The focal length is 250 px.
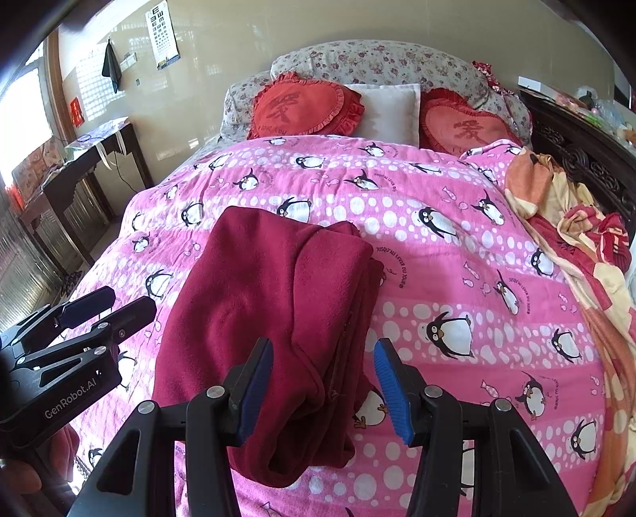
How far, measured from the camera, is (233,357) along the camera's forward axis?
172 millimetres

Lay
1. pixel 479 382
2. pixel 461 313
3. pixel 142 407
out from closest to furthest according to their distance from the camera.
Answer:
pixel 142 407 → pixel 479 382 → pixel 461 313

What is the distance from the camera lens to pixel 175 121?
110.4cm

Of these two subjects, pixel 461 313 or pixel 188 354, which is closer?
pixel 188 354

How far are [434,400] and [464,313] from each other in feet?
0.626

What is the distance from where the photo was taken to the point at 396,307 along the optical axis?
24.1cm

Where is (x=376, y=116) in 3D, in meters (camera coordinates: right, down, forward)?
(0.179, -0.525, 0.631)

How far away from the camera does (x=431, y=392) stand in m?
0.072

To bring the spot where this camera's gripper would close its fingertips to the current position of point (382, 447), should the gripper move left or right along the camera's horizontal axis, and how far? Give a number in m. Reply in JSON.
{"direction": "right", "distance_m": 0.049}

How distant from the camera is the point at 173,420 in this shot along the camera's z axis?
0.062 m

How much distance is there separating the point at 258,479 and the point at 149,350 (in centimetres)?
22.8

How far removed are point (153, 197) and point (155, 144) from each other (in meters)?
1.362

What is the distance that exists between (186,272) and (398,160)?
0.378 m

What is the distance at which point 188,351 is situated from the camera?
175mm

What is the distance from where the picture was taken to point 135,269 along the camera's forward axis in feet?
1.049

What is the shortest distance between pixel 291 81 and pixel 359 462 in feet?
3.270

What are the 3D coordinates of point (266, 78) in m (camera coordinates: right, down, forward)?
(-0.217, -0.835, 0.728)

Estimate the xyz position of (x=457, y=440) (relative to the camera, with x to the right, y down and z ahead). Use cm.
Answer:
(3.8, 4.4, 5.0)

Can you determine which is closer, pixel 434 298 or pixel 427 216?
pixel 434 298

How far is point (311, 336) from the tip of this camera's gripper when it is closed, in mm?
42

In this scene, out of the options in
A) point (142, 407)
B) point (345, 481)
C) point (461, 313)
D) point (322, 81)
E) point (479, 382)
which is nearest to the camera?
point (142, 407)

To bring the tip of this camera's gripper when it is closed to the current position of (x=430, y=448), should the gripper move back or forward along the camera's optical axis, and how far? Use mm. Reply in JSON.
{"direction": "back", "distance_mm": 79}

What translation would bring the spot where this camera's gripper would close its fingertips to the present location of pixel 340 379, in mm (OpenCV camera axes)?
(13, 32, 33)

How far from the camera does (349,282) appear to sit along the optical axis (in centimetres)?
18.6

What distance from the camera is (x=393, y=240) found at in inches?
10.88

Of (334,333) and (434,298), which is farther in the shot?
(434,298)

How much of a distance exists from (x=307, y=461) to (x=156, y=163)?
77.49 inches
